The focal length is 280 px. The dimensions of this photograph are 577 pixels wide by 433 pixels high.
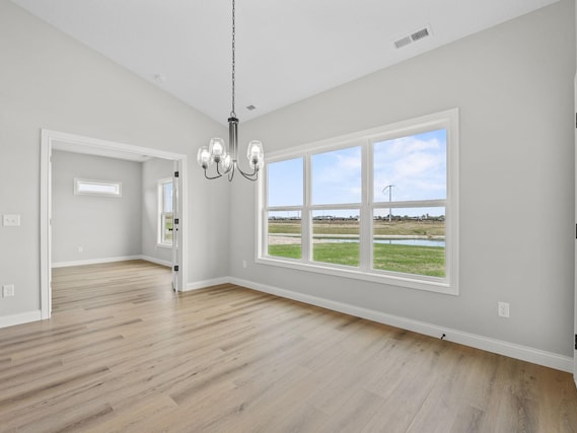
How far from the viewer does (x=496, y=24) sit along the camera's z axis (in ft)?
7.82

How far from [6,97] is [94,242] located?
5.00 metres

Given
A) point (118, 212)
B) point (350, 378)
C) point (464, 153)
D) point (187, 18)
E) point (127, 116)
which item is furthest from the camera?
point (118, 212)

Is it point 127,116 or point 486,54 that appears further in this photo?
point 127,116

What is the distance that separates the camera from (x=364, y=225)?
134 inches

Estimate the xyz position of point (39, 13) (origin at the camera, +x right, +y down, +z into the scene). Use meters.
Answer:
(-2.85, -2.32, 3.34)

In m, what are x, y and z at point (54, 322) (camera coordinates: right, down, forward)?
(-2.65, 1.21, 3.31)

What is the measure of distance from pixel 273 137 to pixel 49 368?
3.63 m

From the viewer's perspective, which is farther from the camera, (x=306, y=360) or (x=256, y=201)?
(x=256, y=201)

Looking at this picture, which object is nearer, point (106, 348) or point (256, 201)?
point (106, 348)

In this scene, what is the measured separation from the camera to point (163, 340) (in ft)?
9.22

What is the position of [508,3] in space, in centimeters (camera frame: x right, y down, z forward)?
(179, -173, 220)

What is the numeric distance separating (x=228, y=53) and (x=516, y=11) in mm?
2872

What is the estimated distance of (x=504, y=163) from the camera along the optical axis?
2.36 m

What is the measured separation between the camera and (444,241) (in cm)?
281

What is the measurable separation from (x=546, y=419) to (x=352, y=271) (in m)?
2.04

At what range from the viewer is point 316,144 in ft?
12.5

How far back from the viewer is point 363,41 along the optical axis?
2.81m

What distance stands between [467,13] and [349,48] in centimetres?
108

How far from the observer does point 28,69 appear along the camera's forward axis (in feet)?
11.0

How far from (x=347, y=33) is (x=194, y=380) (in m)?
3.36

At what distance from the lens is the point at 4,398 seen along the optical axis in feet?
6.35

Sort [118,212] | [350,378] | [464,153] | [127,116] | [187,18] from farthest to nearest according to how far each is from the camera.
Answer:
1. [118,212]
2. [127,116]
3. [187,18]
4. [464,153]
5. [350,378]
